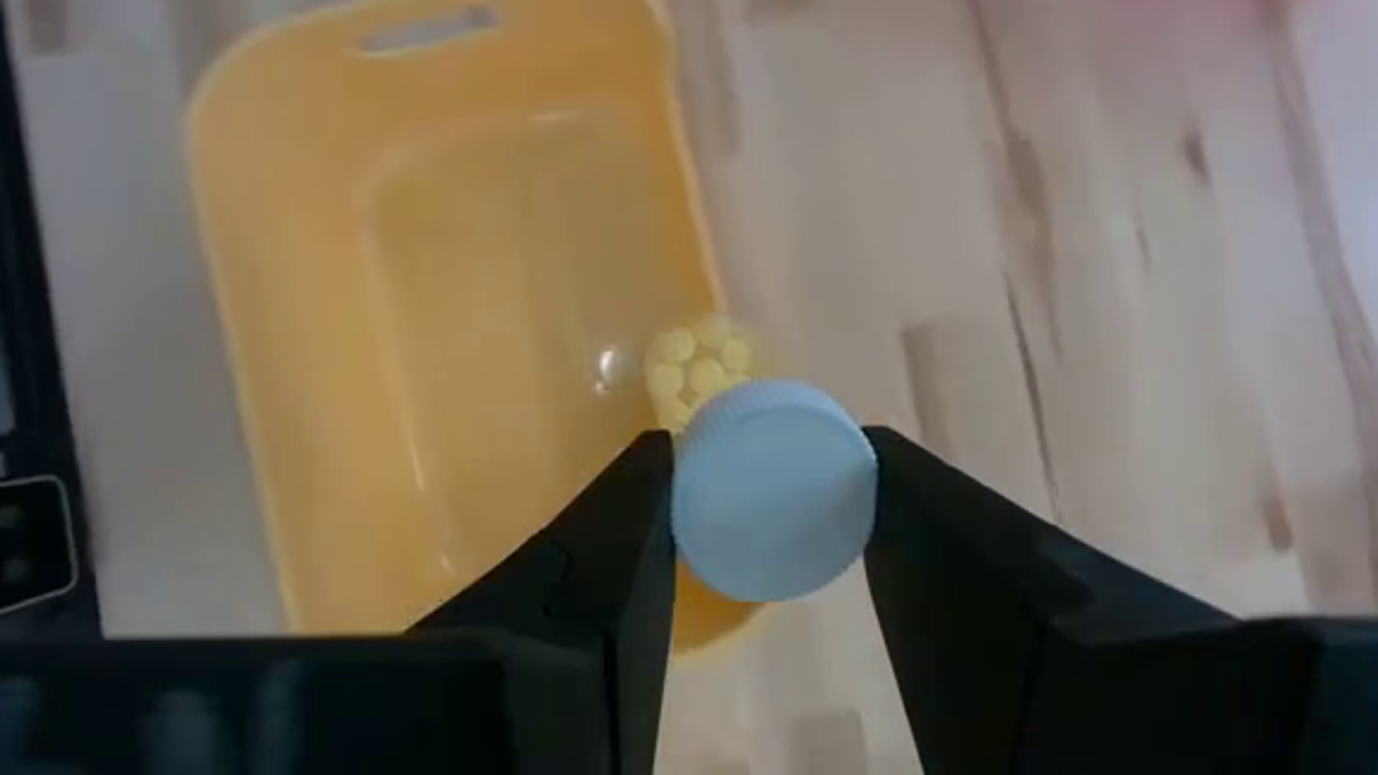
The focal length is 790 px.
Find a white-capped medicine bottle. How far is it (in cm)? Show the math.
Position in the image: (773, 487)
Opposite edges: (775, 381), (775, 600)
Span in pixels = 600 − 381 = 219 px
Actual span ≈ 2.8 cm
Distance from the camera = focal length × actual span / span in pixels = 790 × 2.8 / 219 = 10.1 cm
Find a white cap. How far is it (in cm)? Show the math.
Position in the image: (773, 540)
Opposite edges: (775, 381), (775, 600)
Span in pixels = 600 − 381 = 219 px
Actual span ≈ 2.8 cm
Distance from the camera = focal length × actual span / span in pixels = 790 × 2.8 / 219 = 10.1 cm
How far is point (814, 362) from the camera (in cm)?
29.7
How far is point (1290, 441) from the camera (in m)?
0.295
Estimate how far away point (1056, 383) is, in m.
0.297
